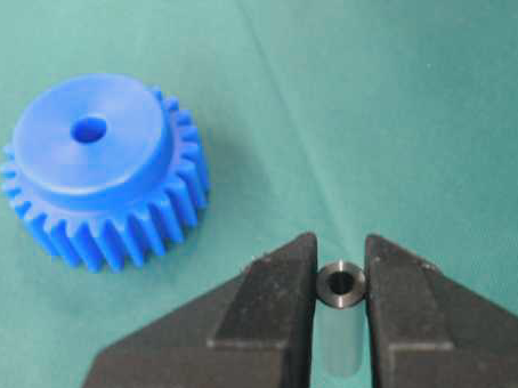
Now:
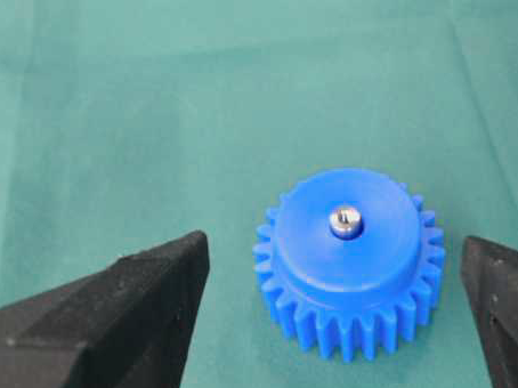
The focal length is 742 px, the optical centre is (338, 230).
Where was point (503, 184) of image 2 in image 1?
[272, 84]
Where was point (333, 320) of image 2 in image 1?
[84, 225]
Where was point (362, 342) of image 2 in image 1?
[126, 249]
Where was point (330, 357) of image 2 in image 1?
[98, 270]
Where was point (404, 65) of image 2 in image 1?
out of view
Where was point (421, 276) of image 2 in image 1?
[175, 173]
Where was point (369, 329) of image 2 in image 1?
[121, 228]
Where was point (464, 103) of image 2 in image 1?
[233, 12]
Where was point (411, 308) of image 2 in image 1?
[164, 204]
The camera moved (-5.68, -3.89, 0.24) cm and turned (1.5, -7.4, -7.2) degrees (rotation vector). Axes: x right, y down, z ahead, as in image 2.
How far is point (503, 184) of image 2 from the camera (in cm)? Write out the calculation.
Match in image 1: (272, 84)
Lens distortion: small
Without the rotation = (272, 84) rotated by (-1.5, 7.4, 7.2) degrees = (385, 103)
Disparity in x = 385 - 503 = -118 px
Pixels from centre = 385 - 338 = 47 px
Depth = (focal length * move right - pixels from centre * move ahead) / disparity = (742 * (-5.68) - 47 * 0.24) / (-118) = (-4214.56 - 11.28) / (-118) = -4225.84 / (-118) = 35.8 cm
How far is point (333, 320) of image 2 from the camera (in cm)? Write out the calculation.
Match in image 1: (84, 225)
Lens distortion: small
Without the rotation = (84, 225) rotated by (-1.5, 7.4, 7.2) degrees = (188, 219)
Disparity in x = 188 - 333 = -145 px
Pixels from centre = 188 - 338 = -150 px
Depth = (focal length * move right - pixels from centre * move ahead) / disparity = (742 * (-5.68) - (-150) * 0.24) / (-145) = (-4214.56 - (-36)) / (-145) = -4178.56 / (-145) = 28.8 cm
